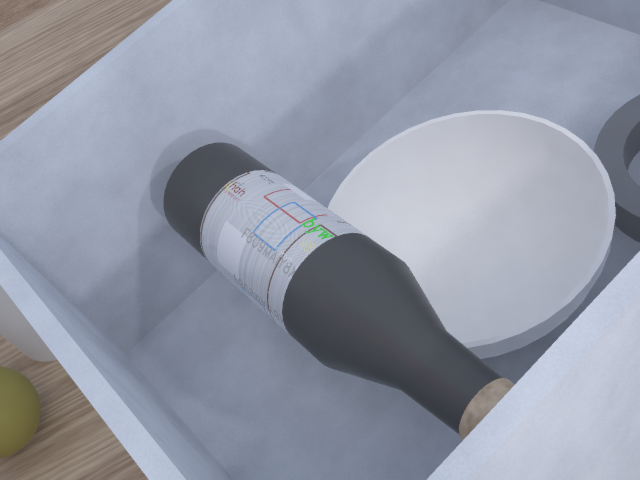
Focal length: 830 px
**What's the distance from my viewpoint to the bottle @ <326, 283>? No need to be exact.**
I'd estimate 36 centimeters.

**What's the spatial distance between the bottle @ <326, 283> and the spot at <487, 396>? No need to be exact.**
About 9 centimeters apart.

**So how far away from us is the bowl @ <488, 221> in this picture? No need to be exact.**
The depth is 49 centimeters.

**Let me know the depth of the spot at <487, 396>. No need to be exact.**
Maybe 32 centimeters.

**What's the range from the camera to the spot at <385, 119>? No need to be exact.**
It's 58 centimeters away.

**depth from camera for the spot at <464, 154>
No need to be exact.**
49 centimeters.

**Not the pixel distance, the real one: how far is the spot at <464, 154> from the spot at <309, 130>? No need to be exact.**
Around 11 centimeters.

